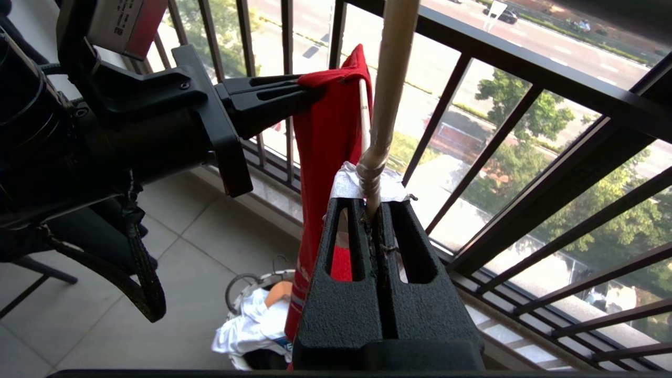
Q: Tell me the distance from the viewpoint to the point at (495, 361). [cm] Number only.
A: 115.7
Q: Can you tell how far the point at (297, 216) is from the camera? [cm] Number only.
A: 110.7
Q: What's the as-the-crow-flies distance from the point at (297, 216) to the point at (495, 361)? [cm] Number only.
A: 85.0
